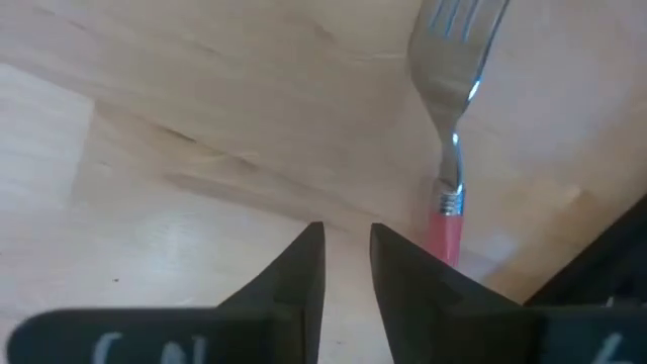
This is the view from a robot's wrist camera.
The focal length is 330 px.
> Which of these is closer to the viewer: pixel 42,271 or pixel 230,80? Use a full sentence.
In this photo, of pixel 42,271 and pixel 230,80, the one closer to the camera is pixel 230,80.
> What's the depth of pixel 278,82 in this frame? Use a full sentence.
Along the camera's viewing axis, pixel 278,82 is 9.4 centimetres out.
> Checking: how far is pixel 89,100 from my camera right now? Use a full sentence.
The camera sees pixel 89,100 at a depth of 8.9 centimetres.
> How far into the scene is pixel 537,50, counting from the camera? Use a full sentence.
Pixel 537,50 appears at a camera distance of 10.1 centimetres.
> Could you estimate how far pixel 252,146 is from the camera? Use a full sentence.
The z-distance from the camera to pixel 252,146 is 10.3 centimetres.
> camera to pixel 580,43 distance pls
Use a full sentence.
In this image, the depth of pixel 580,43 is roughly 10.2 centimetres.
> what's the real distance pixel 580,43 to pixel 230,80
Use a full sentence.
As the crow flies, pixel 580,43 to pixel 230,80 is 10.9 centimetres.
